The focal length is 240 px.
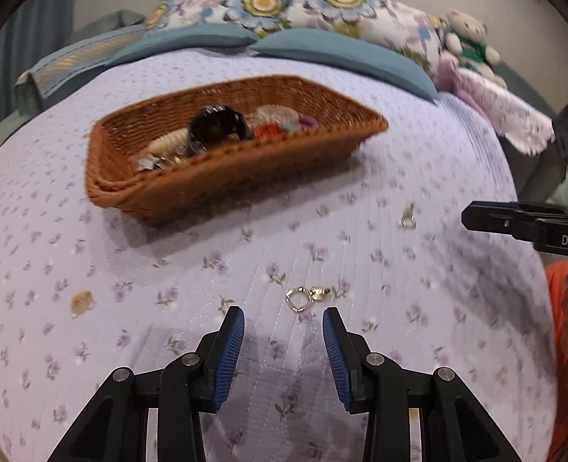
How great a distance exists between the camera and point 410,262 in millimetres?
179

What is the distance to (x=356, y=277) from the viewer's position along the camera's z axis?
16.4 centimetres

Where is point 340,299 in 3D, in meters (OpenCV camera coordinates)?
(0.037, 0.044, 0.151)

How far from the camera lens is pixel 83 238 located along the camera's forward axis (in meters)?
0.154

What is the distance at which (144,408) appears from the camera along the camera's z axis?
0.056m

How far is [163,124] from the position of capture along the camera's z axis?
24.5 cm

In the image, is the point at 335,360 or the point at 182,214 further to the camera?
the point at 182,214

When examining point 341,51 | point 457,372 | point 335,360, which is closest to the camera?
point 335,360

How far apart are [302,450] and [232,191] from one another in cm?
19.4

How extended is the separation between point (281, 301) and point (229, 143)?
160 millimetres

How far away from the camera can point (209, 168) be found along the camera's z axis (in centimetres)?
13.9

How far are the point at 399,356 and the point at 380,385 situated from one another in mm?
85

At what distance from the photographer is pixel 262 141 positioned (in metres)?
0.159

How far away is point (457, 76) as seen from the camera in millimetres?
588

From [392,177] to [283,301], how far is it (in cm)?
20.4

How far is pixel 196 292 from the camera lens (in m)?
0.141

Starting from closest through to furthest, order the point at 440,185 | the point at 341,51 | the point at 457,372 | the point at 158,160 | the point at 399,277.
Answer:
the point at 457,372, the point at 399,277, the point at 158,160, the point at 440,185, the point at 341,51

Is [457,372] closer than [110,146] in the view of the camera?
Yes

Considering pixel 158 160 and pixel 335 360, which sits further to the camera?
pixel 158 160

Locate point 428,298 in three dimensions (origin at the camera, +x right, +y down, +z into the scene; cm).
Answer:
(11.0, 4.9, 15.4)

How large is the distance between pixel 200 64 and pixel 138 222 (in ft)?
2.176

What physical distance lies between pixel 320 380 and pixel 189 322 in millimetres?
83

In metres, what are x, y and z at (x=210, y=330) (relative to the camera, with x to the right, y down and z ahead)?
(-0.042, 0.057, 0.126)
